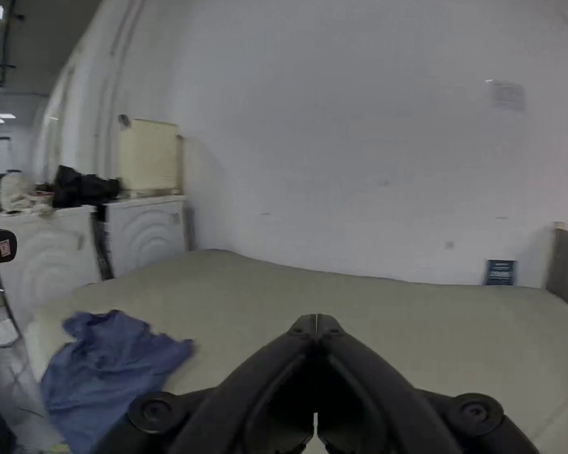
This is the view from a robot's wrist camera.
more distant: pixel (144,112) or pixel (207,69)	pixel (144,112)
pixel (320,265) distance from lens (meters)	1.22
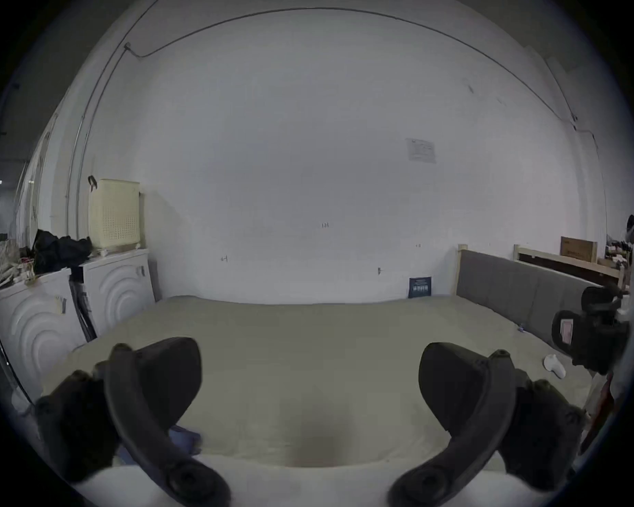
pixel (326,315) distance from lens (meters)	0.98
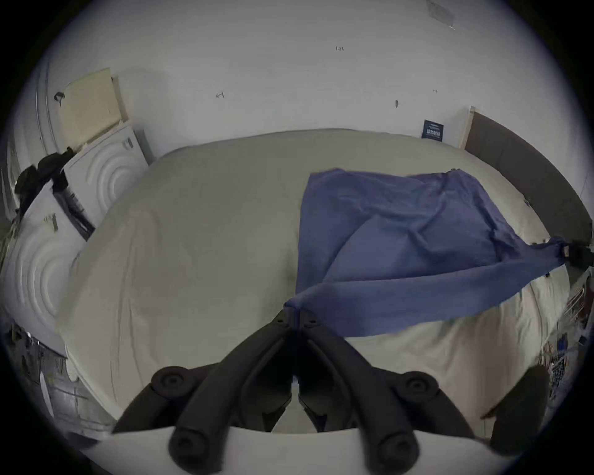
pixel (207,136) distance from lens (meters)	0.85
